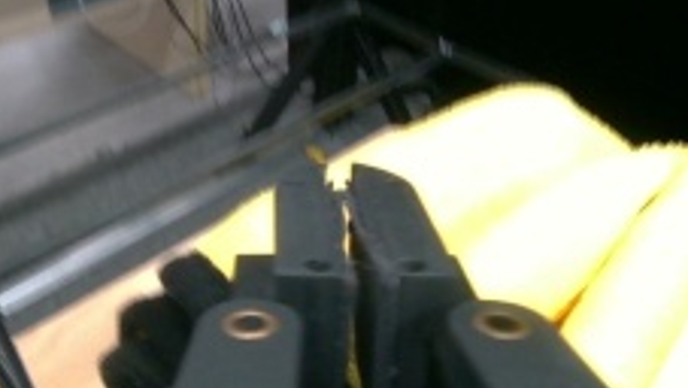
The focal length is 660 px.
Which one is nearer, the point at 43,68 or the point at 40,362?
the point at 40,362

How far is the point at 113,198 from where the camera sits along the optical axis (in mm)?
1440

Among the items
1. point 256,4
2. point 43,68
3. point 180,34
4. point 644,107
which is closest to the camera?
point 644,107

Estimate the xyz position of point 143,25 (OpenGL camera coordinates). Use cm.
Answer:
(-56.1, 47.1, -178.3)

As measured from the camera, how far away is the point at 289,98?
57.45 inches

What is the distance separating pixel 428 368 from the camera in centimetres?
7.9

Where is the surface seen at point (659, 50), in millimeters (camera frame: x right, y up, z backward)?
(569, 263, -1259)

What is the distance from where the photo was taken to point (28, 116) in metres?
1.64

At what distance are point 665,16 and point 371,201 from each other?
1.29 m

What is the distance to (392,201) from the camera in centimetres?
10.0

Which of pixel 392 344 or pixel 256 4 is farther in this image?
pixel 256 4

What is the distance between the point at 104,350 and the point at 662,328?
413 mm

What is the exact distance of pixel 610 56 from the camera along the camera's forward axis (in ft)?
4.34

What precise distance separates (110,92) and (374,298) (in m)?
1.82

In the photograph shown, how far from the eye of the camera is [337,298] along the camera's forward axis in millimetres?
79

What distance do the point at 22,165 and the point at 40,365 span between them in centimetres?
119.2

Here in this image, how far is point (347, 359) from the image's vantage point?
0.08m
